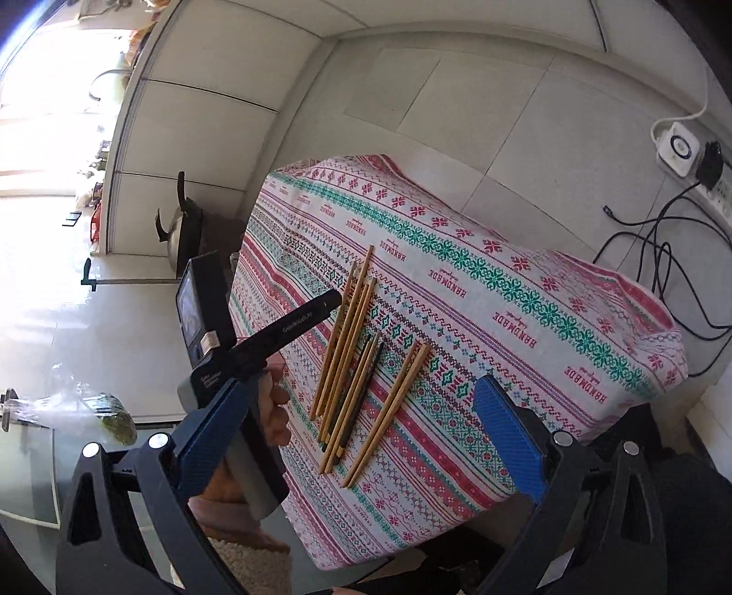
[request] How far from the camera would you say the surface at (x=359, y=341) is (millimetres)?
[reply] Around 316 millimetres.
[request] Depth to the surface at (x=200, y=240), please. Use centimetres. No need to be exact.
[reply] 93 centimetres from the camera.
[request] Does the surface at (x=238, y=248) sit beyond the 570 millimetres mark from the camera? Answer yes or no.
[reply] Yes
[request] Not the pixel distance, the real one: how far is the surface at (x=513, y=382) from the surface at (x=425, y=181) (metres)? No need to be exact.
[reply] Approximately 0.50 metres.
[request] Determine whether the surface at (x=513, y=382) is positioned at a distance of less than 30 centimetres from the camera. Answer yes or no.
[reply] Yes
